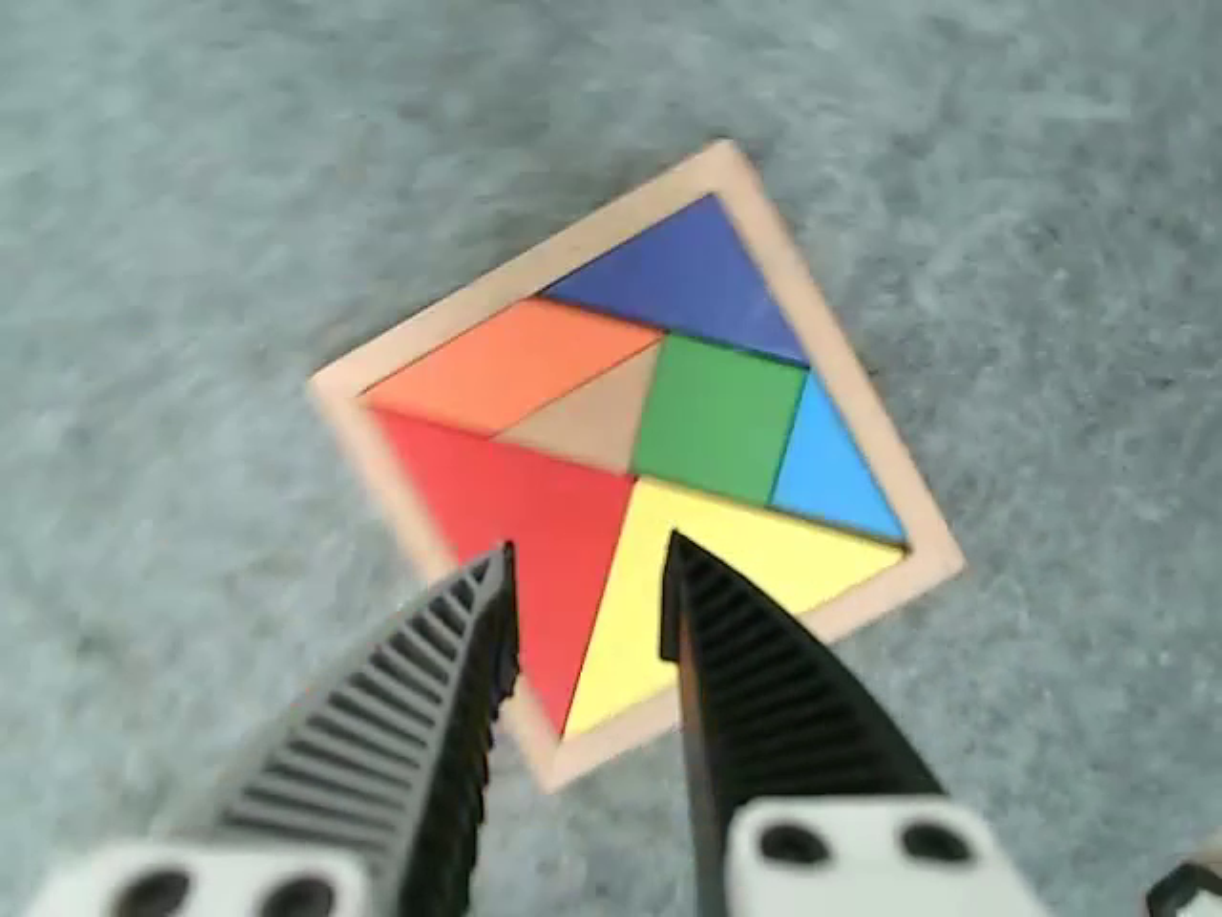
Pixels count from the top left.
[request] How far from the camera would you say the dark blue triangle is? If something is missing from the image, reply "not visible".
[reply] 0.213 m.
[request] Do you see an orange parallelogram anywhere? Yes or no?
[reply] Yes.
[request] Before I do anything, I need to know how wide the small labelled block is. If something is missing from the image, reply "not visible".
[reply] not visible
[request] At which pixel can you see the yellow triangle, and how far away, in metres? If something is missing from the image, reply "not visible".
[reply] (770,549), 0.214 m
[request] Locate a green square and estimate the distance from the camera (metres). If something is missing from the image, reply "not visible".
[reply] (718,419), 0.213 m
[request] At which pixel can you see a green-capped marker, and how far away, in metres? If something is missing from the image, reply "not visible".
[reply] not visible
